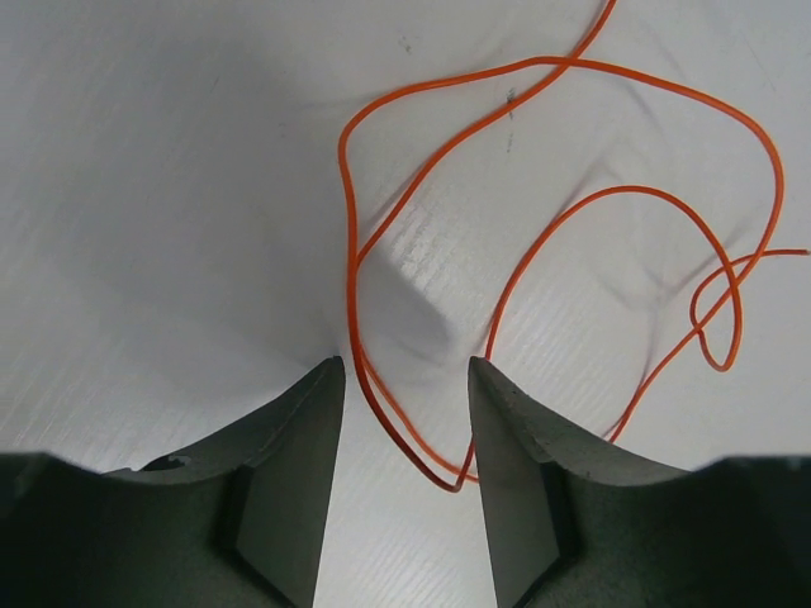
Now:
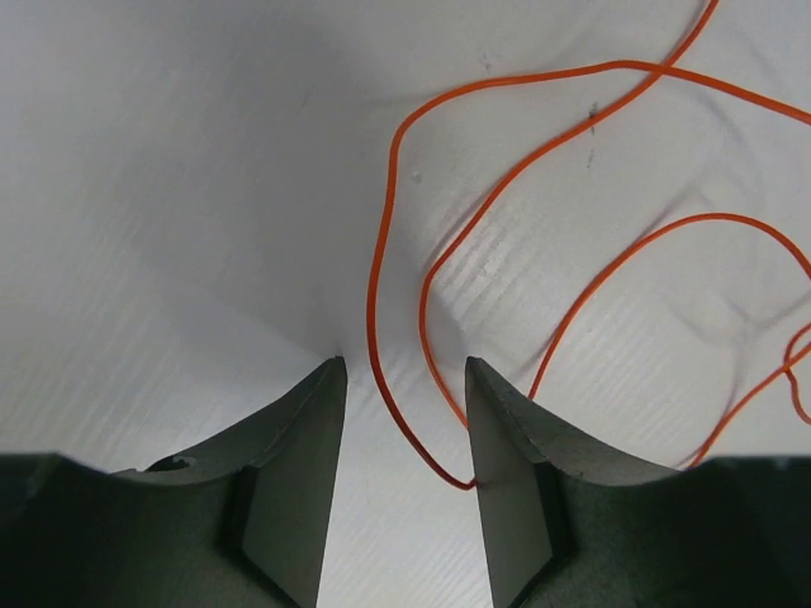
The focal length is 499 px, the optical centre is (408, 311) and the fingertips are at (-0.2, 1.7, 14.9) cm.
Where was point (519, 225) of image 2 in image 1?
[444, 209]
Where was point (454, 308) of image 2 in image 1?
[384, 296]
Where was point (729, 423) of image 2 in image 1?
[646, 390]
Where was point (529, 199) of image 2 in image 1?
[453, 183]
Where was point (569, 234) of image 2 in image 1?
[493, 217]
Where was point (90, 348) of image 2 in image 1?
out of view
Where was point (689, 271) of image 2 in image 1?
[605, 243]
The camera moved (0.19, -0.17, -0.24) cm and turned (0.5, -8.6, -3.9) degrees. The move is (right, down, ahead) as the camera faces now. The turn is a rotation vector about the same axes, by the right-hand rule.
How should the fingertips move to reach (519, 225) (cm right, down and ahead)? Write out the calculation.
Same point in image 1: (444, 209)
Lens distortion: small
With the camera's turn undone = (444, 209) rotated by (-0.5, 8.6, 3.9) degrees = (527, 217)
Parallax in x = 527 − 519 = 8 px, too small to triangulate
Estimated depth ≈ 14.3 cm
Right of the camera = (x − centre x) × depth ÷ focal length = (519 − 408) × 14.3 ÷ 499 = 3.2 cm
Down from the camera = (y − centre y) × depth ÷ focal length = (225 − 311) × 14.3 ÷ 499 = -2.5 cm
From the fingertips = (right, down, depth) − fingertips = (3.2, -2.5, 14.3) − (-0.2, 1.7, 14.9) = (3.4, -4.2, -0.6) cm
Between the fingers? no
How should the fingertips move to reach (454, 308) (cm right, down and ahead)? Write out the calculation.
Same point in image 1: (384, 296)
Lens distortion: small
With the camera's turn undone = (384, 296) rotated by (-0.5, 8.6, 3.9) degrees = (460, 301)
Parallax in y = 301 − 308 = -7 px, too small to triangulate
Estimated depth ≈ 15.0 cm
Right of the camera = (x − centre x) × depth ÷ focal length = (454 − 408) × 15.0 ÷ 499 = 1.4 cm
Down from the camera = (y − centre y) × depth ÷ focal length = (308 − 311) × 15.0 ÷ 499 = -0.1 cm
From the fingertips = (right, down, depth) − fingertips = (1.4, -0.1, 15.0) − (-0.2, 1.7, 14.9) = (1.6, -1.8, 0.1) cm
Between the fingers? maybe
